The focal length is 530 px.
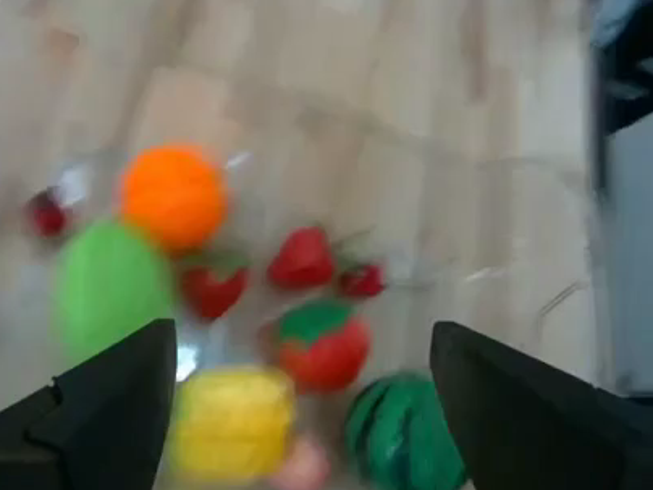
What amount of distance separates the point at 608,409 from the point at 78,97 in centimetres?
30.3

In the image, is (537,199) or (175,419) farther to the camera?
(537,199)

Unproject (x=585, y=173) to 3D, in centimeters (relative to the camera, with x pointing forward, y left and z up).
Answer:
(43.3, -19.8, 5.5)

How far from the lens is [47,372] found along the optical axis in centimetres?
23.5

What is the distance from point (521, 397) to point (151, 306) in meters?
0.18

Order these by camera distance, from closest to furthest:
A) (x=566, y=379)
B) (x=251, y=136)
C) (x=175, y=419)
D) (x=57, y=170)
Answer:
(x=566, y=379), (x=175, y=419), (x=57, y=170), (x=251, y=136)

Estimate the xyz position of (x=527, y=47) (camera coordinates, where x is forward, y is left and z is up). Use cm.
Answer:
(45.3, -16.2, 16.1)

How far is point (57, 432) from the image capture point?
5.7 cm

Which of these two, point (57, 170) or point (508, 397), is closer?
point (508, 397)

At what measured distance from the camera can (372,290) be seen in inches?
11.59

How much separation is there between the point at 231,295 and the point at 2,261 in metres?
0.12

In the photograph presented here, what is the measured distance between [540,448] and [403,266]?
0.905ft

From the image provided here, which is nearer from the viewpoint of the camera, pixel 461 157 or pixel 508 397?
pixel 508 397

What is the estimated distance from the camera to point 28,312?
240 millimetres

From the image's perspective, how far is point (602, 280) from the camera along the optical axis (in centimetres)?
39.9

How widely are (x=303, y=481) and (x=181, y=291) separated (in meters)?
0.10

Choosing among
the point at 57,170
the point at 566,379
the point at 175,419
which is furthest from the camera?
the point at 57,170

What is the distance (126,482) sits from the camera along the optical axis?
0.245 ft

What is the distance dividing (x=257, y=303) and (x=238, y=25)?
19.9 cm

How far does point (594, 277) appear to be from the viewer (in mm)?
399

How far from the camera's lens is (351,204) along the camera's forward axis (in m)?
0.35

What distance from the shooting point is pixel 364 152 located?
1.216 feet

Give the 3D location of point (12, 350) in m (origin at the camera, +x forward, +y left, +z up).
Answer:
(0.231, 0.150, -0.050)
